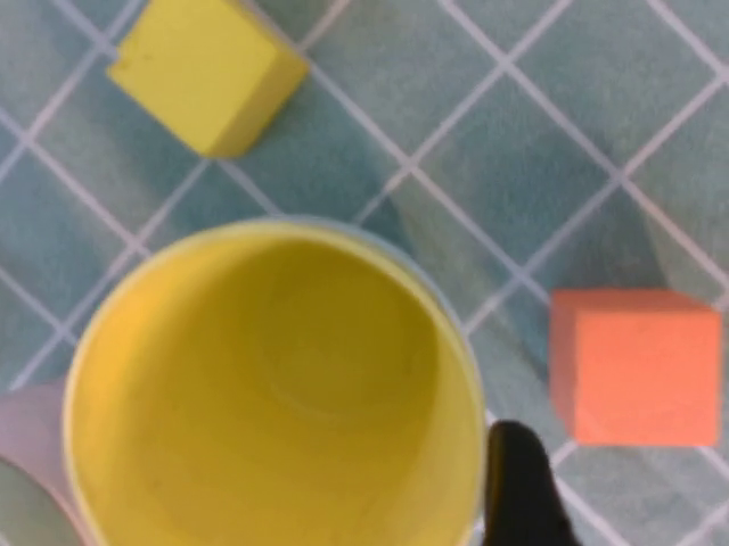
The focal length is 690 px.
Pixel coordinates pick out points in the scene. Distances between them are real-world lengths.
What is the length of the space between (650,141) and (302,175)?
102 mm

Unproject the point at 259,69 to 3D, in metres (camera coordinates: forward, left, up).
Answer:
(0.174, 0.024, 0.053)

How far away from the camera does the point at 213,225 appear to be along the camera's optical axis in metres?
0.219

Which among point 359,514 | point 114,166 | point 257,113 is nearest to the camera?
point 359,514

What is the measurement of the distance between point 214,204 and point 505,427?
136mm

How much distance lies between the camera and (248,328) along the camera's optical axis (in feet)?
0.665

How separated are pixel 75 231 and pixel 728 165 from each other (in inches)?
7.83

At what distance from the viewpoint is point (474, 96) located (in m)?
0.203

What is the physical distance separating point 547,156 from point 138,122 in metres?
0.125

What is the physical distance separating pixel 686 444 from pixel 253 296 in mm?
121

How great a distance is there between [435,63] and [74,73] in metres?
0.112

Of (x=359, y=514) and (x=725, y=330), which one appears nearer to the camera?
(x=359, y=514)

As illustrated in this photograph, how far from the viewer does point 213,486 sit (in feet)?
0.509

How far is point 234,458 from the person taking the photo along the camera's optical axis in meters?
0.167

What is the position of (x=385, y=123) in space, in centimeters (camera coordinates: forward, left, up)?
(20.7, -0.9, 4.8)

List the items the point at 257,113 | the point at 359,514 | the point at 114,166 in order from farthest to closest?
the point at 114,166, the point at 257,113, the point at 359,514

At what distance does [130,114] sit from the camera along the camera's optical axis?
0.708ft

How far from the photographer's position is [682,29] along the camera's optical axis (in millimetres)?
194

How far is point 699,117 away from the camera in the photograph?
0.645ft

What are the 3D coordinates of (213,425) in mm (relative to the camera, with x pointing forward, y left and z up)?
(169, 35, -36)

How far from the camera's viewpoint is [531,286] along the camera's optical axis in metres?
0.208

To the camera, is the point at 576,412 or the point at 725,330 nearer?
the point at 576,412

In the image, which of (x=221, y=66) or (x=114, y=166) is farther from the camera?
(x=114, y=166)
